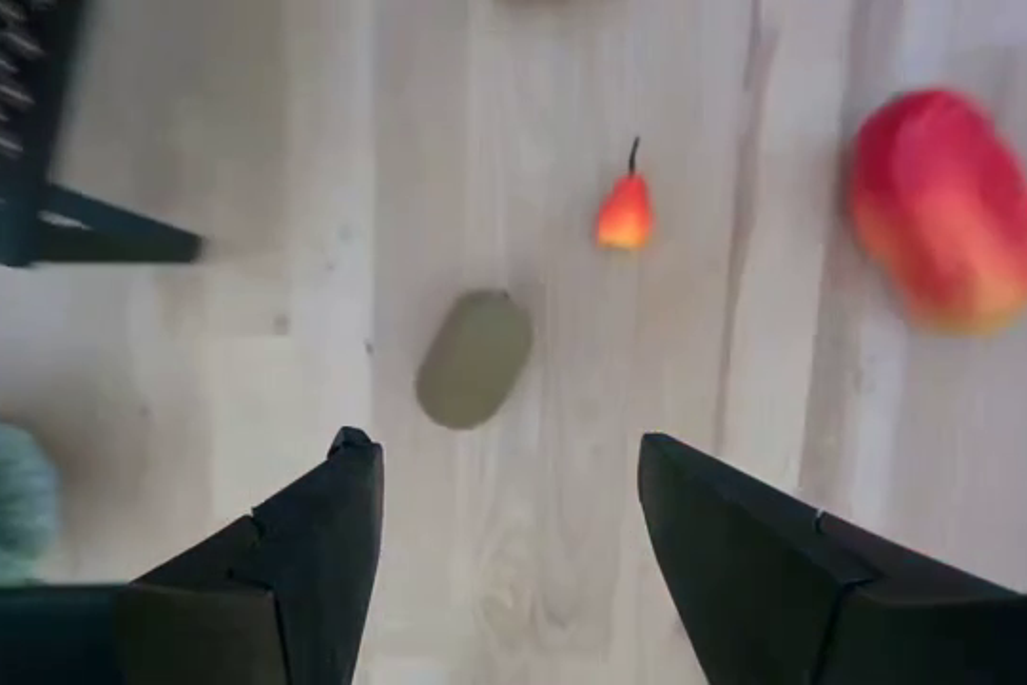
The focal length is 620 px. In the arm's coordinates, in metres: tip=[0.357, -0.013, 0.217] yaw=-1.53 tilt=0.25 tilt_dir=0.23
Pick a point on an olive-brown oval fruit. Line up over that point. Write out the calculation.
Olive-brown oval fruit: at (476, 358)
Going straight down, the gripper lands at: (494, 350)
Offset right in the image ≈ -0.009 m
Offset up in the image ≈ -0.004 m
Image right, in the arm's axes = (cos(yaw), sin(yaw)) = (cos(-1.53), sin(-1.53)) = (0.041, -0.999)
Image up, in the arm's axes = (-sin(yaw), cos(yaw)) = (0.999, 0.041)
Move = offset right × image right + offset up × image up = -0.009 × (0.041, -0.999) + (-0.004) × (0.999, 0.041) = (-0.004, 0.009) m
Goal = tip + move = (0.357, -0.013) + (-0.004, 0.009) = (0.353, -0.004) m
Distance to move = √((-0.004)² + 0.009²) = 0.010 m
Lined up before moving (within 0.02 m)? 0.010 < 0.02, so yes
